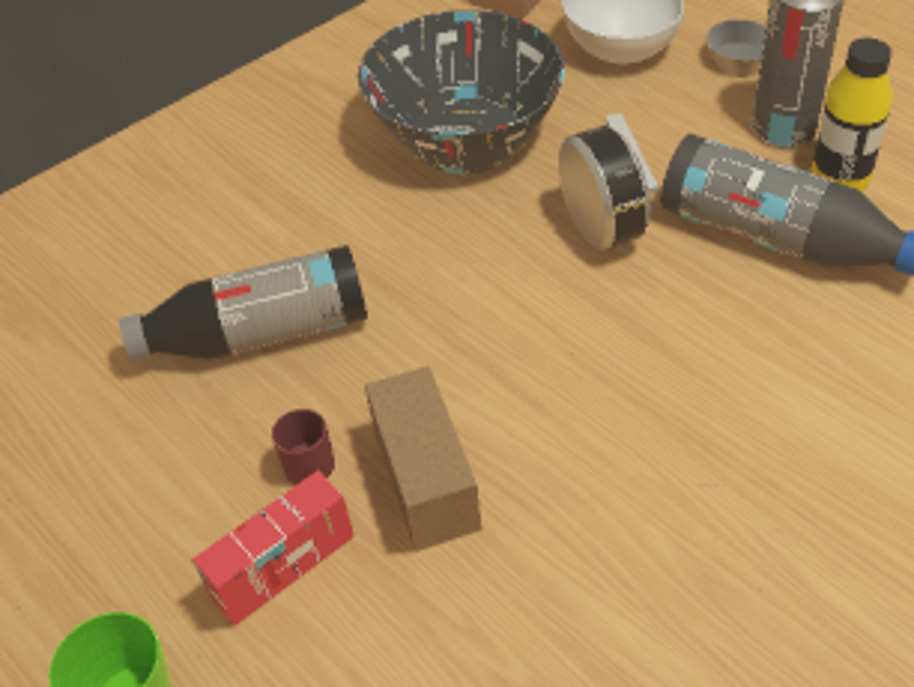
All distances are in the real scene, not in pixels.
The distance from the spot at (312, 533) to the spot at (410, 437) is 3.0 inches.
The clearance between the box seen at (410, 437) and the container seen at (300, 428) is 1.1 inches.
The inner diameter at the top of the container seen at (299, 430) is 1.2 inches.
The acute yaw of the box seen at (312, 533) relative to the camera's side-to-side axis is 40°.
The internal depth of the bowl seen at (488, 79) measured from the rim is 2.5 inches.
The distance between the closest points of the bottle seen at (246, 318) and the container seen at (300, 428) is 3.0 inches.
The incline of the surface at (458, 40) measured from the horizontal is 65°.
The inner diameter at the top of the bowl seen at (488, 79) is 6.0 inches.
